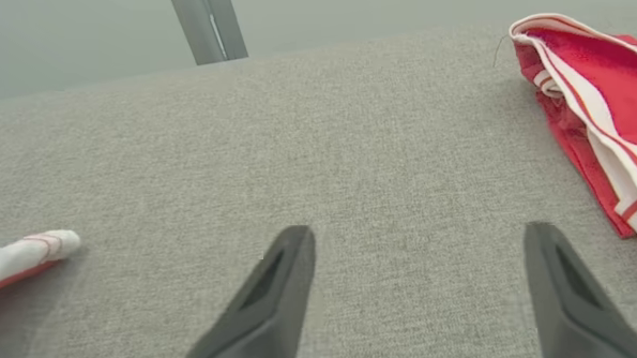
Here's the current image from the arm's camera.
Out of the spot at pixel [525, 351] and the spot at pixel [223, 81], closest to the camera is the spot at pixel [525, 351].
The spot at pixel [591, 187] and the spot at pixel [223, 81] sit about 0.266 m from each other.
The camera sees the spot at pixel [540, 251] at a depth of 0.096 m.
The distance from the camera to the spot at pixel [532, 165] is 0.248 m.
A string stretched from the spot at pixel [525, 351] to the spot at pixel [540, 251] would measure 0.096 m.
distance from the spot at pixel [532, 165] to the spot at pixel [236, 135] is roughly 0.169 m
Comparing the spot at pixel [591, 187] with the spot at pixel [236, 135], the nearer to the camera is the spot at pixel [591, 187].
